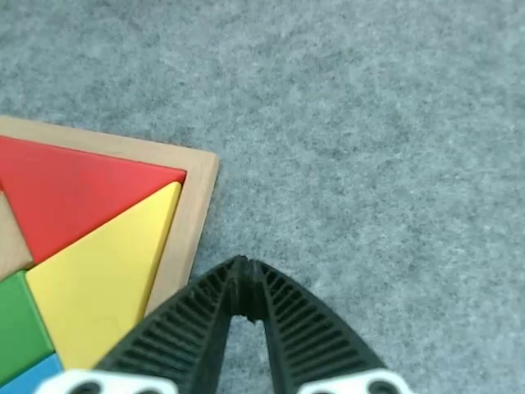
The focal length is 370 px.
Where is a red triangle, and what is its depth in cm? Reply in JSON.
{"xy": [62, 192], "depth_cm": 15.1}
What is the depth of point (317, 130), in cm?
16.0
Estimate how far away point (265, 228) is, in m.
0.149
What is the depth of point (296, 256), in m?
0.145
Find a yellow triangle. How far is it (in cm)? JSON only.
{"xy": [90, 289], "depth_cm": 13.9}
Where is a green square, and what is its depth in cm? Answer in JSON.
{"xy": [26, 344], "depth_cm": 13.4}
